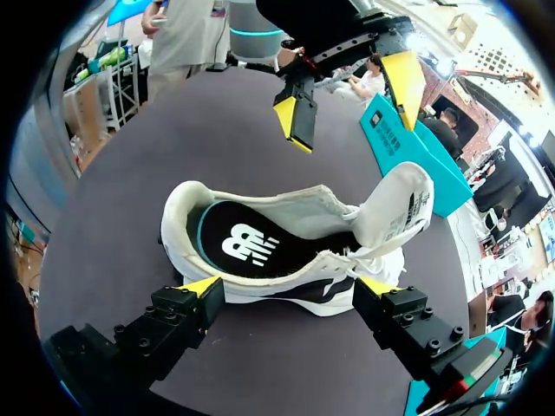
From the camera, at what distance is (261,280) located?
116 mm

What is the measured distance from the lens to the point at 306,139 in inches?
4.41

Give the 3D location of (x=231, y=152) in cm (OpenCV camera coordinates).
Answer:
(-10.1, -10.7, 29.4)

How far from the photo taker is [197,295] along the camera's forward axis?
0.074 m

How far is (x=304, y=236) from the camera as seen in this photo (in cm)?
16.6

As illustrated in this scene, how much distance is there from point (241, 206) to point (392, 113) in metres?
0.493

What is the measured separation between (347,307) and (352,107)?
0.792 metres

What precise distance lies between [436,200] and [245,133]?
19.94 inches

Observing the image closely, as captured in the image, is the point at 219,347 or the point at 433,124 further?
the point at 433,124

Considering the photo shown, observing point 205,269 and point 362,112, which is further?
point 362,112

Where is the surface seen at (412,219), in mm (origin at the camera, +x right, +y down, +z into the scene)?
(82, 4, 103)

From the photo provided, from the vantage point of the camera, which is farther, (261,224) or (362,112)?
(362,112)

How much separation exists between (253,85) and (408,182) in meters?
0.601

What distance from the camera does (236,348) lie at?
0.147 meters

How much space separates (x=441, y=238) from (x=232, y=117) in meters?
0.623

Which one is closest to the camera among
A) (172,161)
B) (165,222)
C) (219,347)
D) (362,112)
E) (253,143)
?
(165,222)

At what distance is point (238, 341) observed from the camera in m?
0.152

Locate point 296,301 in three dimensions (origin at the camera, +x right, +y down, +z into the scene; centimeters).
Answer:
(0.6, 9.5, 18.0)

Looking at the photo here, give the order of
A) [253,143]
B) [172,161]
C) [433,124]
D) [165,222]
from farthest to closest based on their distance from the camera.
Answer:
[433,124], [253,143], [172,161], [165,222]

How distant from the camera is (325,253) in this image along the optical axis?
0.365 feet

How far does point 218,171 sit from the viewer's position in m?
0.263

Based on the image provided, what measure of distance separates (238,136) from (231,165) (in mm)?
86

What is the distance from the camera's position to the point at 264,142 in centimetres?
33.4
